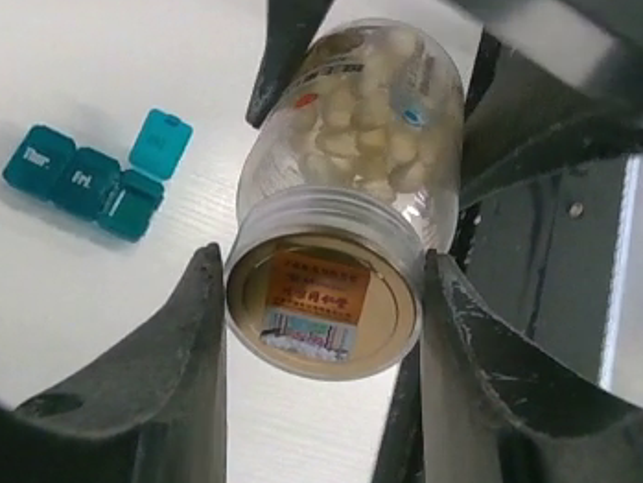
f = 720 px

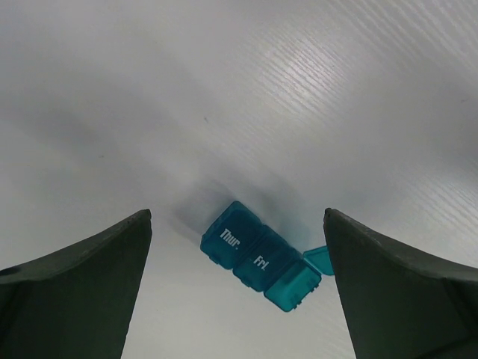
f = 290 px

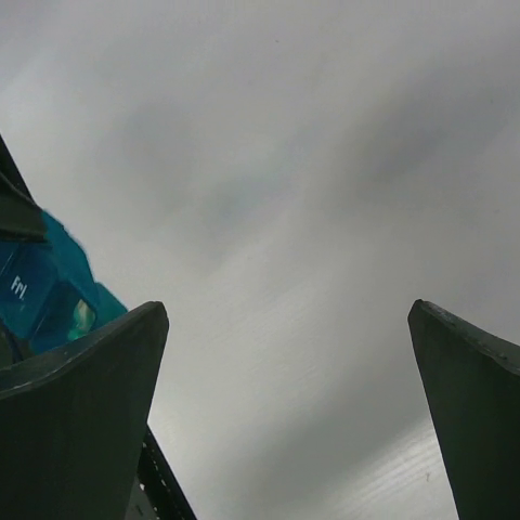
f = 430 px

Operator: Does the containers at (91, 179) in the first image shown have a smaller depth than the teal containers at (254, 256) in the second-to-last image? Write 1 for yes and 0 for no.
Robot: 0
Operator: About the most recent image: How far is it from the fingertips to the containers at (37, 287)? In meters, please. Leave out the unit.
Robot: 0.120
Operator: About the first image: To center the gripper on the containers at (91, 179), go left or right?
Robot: left
